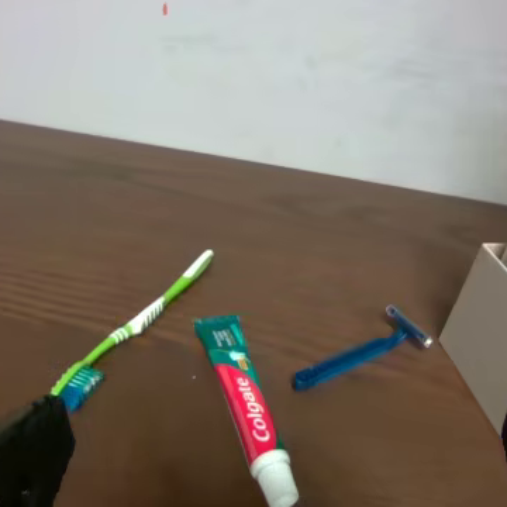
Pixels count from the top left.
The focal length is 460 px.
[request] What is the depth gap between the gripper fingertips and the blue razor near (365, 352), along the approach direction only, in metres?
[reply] Something like 0.198 metres.
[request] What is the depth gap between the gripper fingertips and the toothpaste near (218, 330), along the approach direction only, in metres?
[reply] Something like 0.197 metres.
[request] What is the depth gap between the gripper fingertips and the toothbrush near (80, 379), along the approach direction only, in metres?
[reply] Something like 0.145 metres.
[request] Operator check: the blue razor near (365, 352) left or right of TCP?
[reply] Right.
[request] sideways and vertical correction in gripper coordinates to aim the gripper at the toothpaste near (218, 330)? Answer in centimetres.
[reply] It's 4.1 centimetres left and 11.9 centimetres down.
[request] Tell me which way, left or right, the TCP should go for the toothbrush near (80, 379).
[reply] My answer: left.
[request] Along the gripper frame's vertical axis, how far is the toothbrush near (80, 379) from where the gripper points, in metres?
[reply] Move 0.118 metres down.
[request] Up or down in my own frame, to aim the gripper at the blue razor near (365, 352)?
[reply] Go down.
